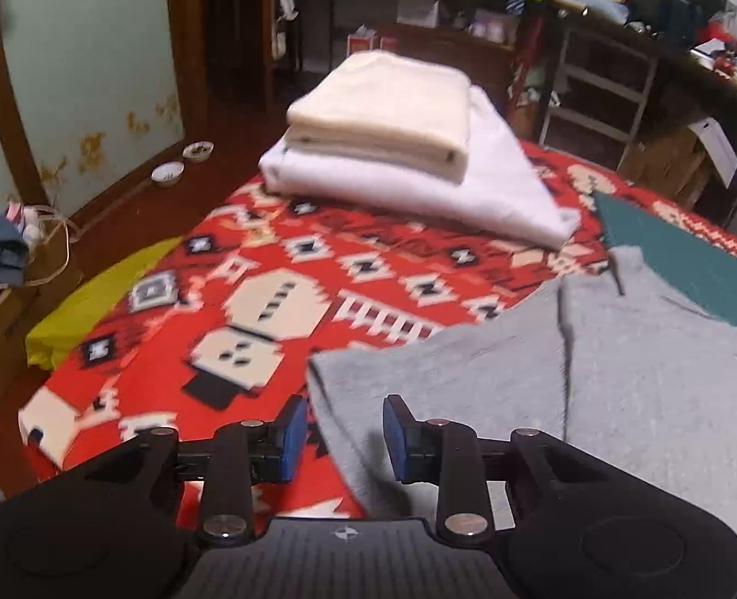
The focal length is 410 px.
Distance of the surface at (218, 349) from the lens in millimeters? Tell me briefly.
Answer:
Roughly 213 millimeters from the viewpoint.
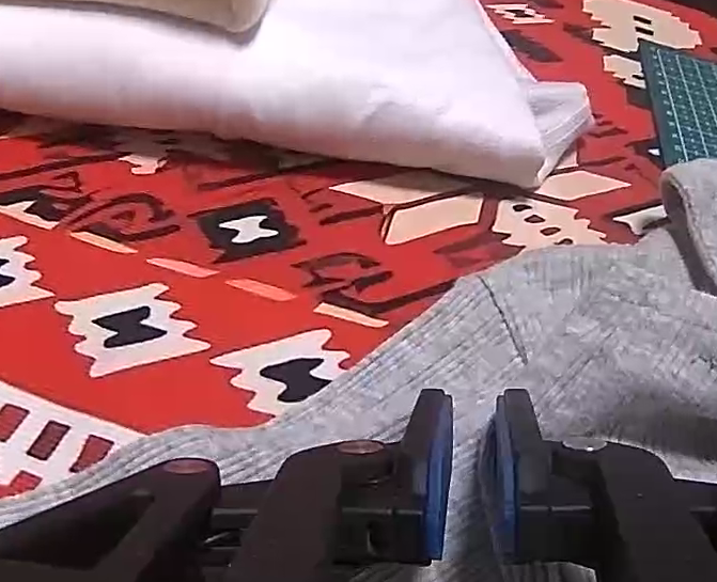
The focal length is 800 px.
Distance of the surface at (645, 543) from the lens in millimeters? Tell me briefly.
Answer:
Roughly 77 millimeters from the viewpoint.
